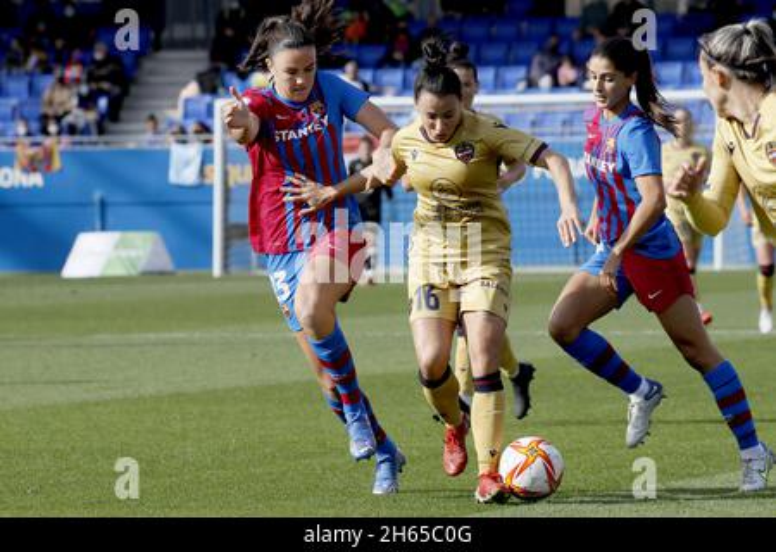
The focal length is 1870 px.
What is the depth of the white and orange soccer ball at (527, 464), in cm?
784.0
